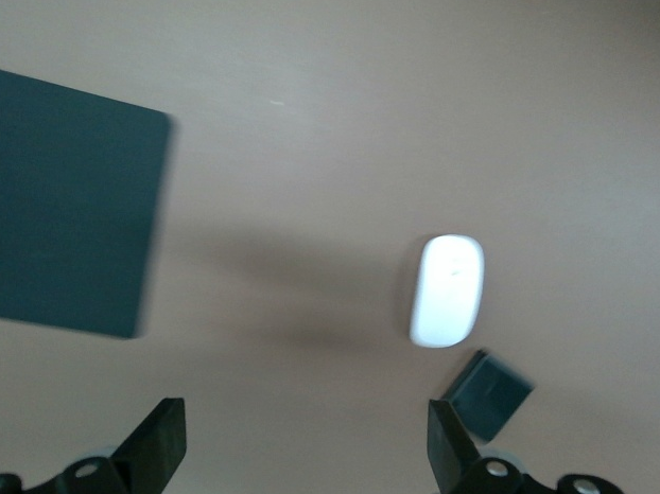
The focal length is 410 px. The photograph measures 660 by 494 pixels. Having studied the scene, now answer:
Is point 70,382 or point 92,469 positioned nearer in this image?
point 92,469

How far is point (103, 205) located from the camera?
354mm

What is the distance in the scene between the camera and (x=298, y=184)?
0.373 meters

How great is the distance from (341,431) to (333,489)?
0.232 ft

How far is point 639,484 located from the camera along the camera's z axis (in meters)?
0.496

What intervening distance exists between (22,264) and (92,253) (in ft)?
0.192

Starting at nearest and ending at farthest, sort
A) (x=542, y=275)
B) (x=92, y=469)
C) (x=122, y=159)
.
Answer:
1. (x=92, y=469)
2. (x=122, y=159)
3. (x=542, y=275)

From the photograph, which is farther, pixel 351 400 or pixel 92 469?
pixel 351 400

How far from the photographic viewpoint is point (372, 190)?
15.06 inches

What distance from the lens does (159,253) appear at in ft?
1.210

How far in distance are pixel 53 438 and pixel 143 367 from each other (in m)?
0.112

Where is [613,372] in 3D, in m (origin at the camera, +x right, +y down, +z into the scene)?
(0.323, 0.143, 0.459)

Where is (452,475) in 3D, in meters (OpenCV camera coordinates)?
(0.035, 0.065, 0.115)

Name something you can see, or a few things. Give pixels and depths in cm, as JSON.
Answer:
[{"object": "white oval mouse", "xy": [447, 290], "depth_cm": 39.8}, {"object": "small black phone", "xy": [489, 393], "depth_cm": 43.8}]

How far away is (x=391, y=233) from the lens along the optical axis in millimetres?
393

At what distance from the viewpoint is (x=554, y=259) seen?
0.421 metres

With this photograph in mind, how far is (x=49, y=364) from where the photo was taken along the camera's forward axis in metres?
0.376

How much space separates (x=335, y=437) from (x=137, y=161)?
0.331 meters
